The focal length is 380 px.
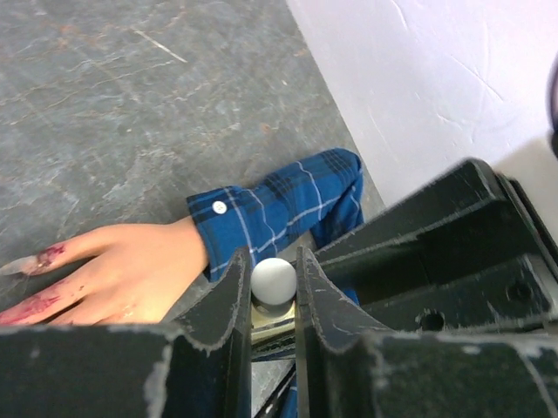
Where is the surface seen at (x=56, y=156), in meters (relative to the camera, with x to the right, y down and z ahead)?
(-0.178, -0.042, 0.301)

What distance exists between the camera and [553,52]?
567 millimetres

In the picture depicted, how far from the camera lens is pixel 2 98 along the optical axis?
28.5cm

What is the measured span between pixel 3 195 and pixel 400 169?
65.3 cm

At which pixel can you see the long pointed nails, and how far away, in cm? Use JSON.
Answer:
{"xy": [16, 266], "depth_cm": 24.4}

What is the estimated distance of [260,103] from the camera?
538 mm

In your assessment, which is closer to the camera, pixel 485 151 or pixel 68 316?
pixel 68 316

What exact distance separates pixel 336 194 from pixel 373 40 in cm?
36.1

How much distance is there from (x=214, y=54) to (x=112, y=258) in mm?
328

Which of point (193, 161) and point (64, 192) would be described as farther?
point (193, 161)

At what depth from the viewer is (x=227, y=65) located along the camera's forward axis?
1.672 ft

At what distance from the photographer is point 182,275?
0.309 metres

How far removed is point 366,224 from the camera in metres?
0.171

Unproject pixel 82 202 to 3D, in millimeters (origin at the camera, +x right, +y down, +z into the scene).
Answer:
(-159, -5, 305)

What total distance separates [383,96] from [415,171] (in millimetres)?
158

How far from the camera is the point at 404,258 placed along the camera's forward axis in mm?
181

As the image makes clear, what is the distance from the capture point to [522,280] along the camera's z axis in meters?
0.133

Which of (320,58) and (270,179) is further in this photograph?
(320,58)
